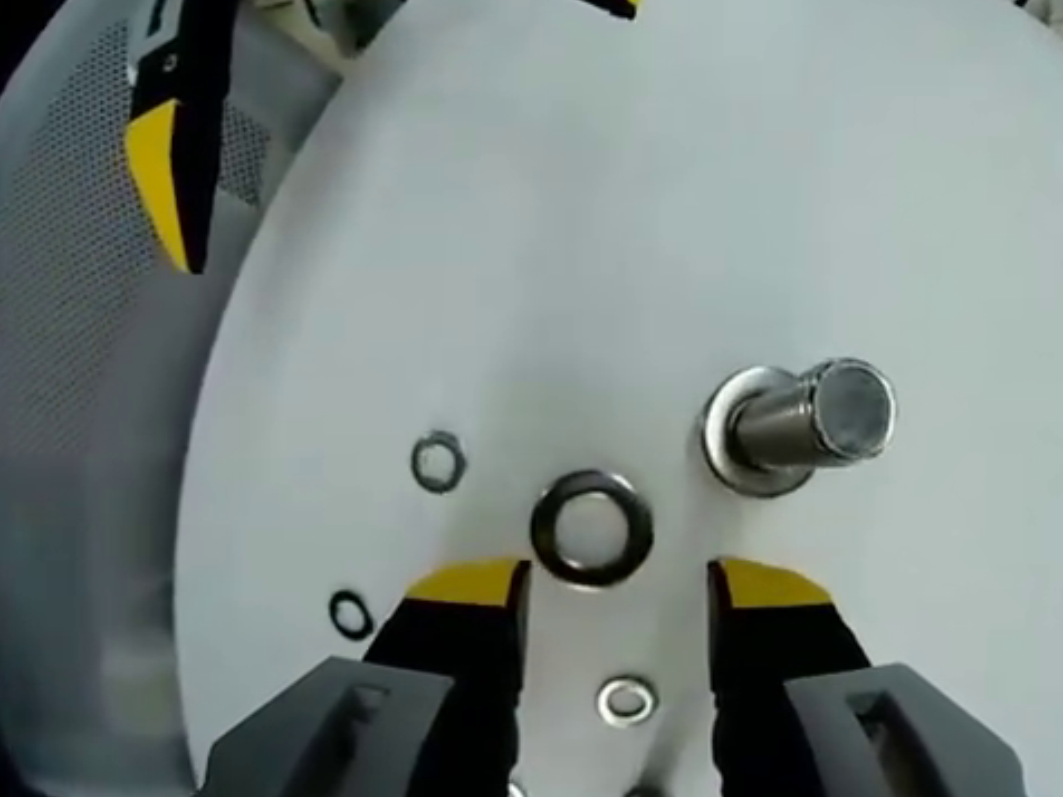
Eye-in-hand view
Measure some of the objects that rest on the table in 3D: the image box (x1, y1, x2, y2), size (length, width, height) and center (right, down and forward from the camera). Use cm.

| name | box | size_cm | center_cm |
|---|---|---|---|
| metal bolt | [701, 359, 896, 498] | [3.3, 2.6, 6.6] | [5.3, 0.7, 9.7] |

